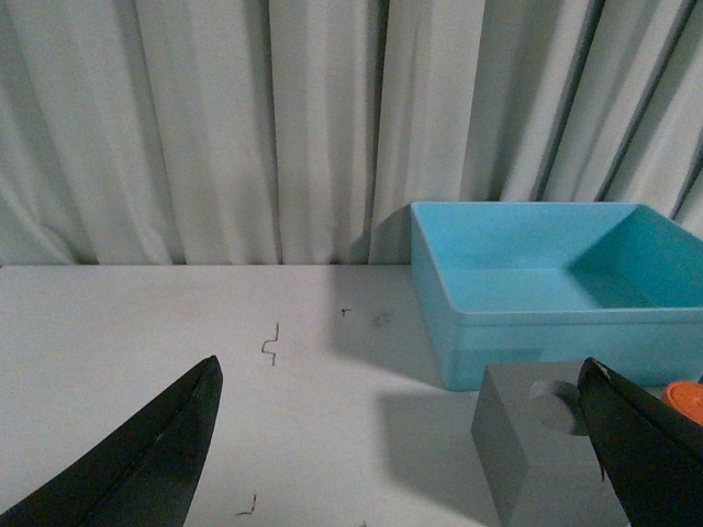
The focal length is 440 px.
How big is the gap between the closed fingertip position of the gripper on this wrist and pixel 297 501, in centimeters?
27.7

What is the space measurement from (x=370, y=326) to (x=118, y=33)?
1.340 feet

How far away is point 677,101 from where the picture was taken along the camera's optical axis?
1.643 ft

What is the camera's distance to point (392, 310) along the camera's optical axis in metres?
0.54

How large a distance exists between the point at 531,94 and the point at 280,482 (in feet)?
1.57

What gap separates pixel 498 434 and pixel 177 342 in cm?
34.2

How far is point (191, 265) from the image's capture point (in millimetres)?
615

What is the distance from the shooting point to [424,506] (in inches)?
12.77

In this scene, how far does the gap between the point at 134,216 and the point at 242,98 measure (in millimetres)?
210

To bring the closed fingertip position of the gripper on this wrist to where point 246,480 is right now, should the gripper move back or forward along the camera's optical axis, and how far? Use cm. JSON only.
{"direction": "forward", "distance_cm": 24.1}

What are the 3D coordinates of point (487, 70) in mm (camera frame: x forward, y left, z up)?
(490, -153, 224)

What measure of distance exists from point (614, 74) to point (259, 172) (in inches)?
16.52

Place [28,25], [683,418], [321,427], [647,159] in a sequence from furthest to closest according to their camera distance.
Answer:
[647,159]
[28,25]
[321,427]
[683,418]

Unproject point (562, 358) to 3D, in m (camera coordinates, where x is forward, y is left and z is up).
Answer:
(0.393, -0.191, -0.080)

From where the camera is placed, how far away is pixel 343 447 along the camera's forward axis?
369 mm

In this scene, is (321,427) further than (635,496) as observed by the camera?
Yes

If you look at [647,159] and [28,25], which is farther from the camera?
[647,159]

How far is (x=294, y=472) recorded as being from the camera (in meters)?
0.35

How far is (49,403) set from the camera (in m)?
0.41

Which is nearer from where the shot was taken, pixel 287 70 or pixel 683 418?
pixel 683 418

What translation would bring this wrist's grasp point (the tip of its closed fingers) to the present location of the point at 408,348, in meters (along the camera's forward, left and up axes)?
(0.376, -0.053, -0.064)

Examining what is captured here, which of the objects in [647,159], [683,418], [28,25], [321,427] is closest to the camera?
[683,418]

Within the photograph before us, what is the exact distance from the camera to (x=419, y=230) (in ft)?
1.70

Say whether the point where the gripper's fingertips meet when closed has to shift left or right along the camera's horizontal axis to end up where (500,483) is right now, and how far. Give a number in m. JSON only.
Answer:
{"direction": "right", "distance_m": 0.099}

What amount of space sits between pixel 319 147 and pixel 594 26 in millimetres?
330

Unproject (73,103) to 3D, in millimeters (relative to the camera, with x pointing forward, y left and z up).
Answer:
(471, 302, 181)

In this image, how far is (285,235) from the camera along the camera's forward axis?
23.20 inches
